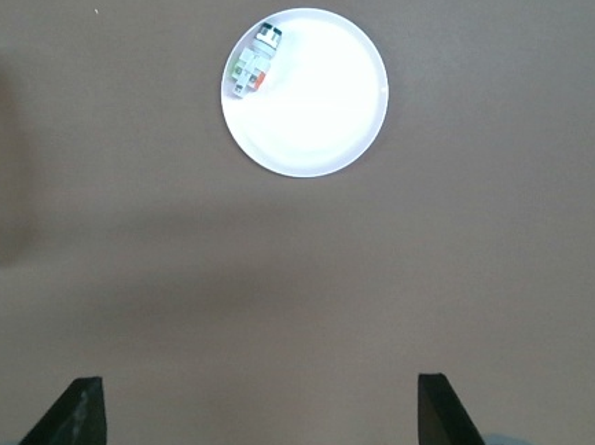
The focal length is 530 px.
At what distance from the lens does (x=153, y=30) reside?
585mm

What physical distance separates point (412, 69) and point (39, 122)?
43.3 centimetres

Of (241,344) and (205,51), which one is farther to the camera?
(241,344)

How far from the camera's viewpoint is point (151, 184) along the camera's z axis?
618 millimetres

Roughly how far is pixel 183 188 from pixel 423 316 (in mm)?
321

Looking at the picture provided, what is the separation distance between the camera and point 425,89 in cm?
59.0

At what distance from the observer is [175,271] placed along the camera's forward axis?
637 millimetres

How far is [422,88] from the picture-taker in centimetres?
59.0

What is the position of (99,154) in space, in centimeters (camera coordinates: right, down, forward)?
(-23.0, -8.0, 61.3)

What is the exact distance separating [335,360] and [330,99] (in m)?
0.31

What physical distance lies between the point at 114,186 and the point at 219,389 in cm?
27.7

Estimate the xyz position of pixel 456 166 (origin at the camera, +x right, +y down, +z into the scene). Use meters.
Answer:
(0.182, -0.064, 0.605)

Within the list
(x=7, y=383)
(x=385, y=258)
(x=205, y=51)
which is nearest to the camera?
(x=205, y=51)

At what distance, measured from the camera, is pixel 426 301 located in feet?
2.09

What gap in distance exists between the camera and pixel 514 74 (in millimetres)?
584

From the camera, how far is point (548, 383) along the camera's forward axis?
0.65 m

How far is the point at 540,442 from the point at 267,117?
1.699ft

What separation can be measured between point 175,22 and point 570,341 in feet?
1.95

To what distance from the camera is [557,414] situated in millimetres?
659

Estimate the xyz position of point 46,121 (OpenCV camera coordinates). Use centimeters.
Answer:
(-29.2, -11.7, 60.7)

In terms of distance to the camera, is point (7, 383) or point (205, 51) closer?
point (205, 51)

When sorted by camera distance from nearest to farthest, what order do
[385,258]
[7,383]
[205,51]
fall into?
[205,51] < [385,258] < [7,383]

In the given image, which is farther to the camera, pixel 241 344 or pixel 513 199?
pixel 241 344
